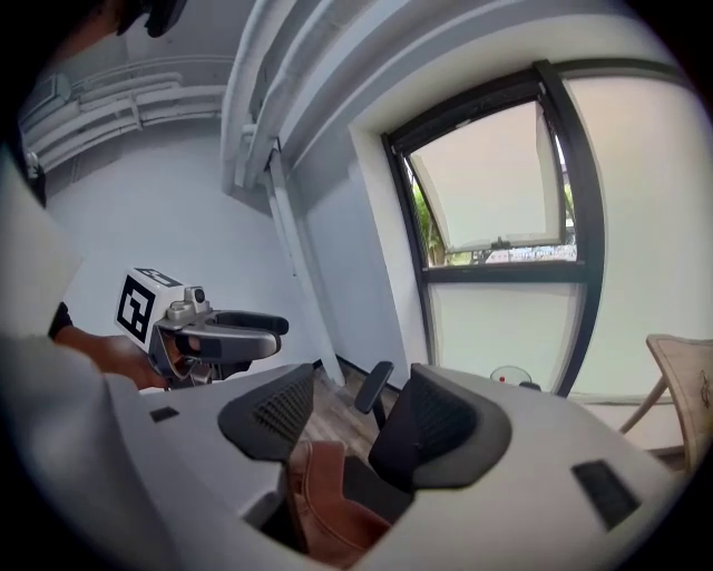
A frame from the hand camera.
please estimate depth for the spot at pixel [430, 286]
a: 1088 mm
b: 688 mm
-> a
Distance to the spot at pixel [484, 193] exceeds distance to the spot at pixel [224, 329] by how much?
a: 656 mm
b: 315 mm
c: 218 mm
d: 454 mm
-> a
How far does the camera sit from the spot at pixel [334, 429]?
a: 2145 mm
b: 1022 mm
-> b
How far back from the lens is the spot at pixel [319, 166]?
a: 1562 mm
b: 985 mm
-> b
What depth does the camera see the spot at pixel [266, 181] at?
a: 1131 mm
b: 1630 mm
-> a
